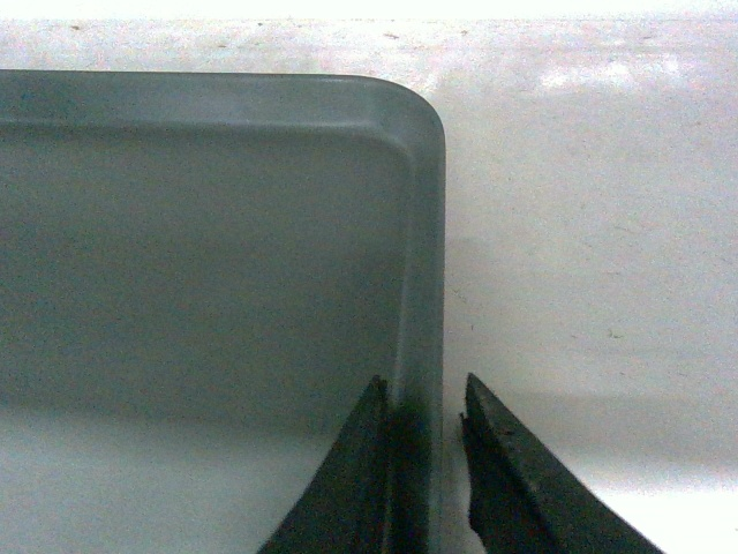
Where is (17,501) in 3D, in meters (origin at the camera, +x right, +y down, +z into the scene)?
(-0.075, 0.045, 0.095)

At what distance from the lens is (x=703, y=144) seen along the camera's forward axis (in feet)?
0.533

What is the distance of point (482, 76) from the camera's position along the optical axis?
0.643 ft

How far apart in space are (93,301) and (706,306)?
168 mm

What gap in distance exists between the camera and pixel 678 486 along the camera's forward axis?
9.5 centimetres

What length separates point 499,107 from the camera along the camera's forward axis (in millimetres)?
182

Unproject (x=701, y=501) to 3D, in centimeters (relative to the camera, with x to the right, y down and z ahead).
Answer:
(6.6, 4.4, 9.4)

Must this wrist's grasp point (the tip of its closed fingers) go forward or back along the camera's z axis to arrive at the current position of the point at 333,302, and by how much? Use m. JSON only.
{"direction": "forward", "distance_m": 0.023}

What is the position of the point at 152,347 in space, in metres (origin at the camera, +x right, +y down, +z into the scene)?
(-0.058, 0.016, 0.118)

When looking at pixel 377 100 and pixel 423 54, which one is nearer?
pixel 377 100

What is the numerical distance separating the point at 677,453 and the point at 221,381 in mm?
104

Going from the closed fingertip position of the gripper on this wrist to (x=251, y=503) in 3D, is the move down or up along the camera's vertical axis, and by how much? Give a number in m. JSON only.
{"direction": "down", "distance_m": 0.022}

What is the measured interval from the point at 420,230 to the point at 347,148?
0.050 meters

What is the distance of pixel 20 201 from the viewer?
15.9 cm

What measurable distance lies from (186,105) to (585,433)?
0.568 feet

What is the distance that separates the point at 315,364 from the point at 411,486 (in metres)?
0.039

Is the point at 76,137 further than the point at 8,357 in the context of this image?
Yes

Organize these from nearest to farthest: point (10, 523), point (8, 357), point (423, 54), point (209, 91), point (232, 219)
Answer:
point (10, 523) < point (8, 357) < point (232, 219) < point (209, 91) < point (423, 54)

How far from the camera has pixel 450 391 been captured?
10.5 cm

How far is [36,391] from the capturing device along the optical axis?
111 mm

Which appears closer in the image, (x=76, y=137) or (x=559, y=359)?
(x=559, y=359)

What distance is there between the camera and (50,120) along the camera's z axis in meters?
0.184

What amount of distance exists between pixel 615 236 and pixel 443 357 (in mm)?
74

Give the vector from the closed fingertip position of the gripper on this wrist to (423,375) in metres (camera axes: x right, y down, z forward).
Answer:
(0.001, -0.003, 0.002)

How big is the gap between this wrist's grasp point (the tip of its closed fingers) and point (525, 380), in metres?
0.029

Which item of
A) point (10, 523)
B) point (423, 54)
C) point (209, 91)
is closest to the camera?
point (10, 523)

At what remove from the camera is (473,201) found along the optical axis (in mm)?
152
